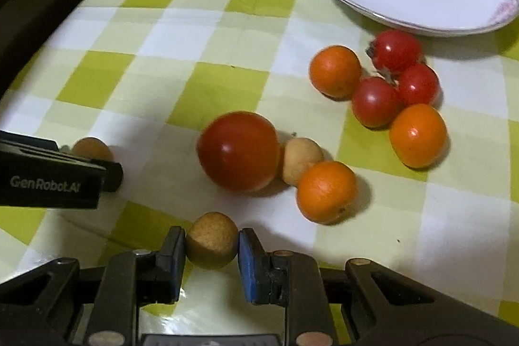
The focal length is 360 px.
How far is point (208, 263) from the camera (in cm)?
13.5
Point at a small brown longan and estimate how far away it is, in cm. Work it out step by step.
Position in the image: (212, 238)
Edges: (212, 212), (212, 269)
Span in the image = 269 - 212 = 57 px
Physical span ≈ 2.3 cm
Depth = focal length * physical span / span in the image = 360 * 2.3 / 57 = 14.5 cm
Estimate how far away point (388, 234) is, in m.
0.163
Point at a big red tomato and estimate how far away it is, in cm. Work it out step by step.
Position in the image: (238, 152)
Edges: (222, 115), (260, 190)
Span in the image = sqrt((260 - 222)^2 + (190 - 115)^2) = 84 px
Physical span ≈ 4.3 cm
Depth = focal length * physical span / span in the image = 360 * 4.3 / 84 = 18.4 cm
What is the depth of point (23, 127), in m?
0.268
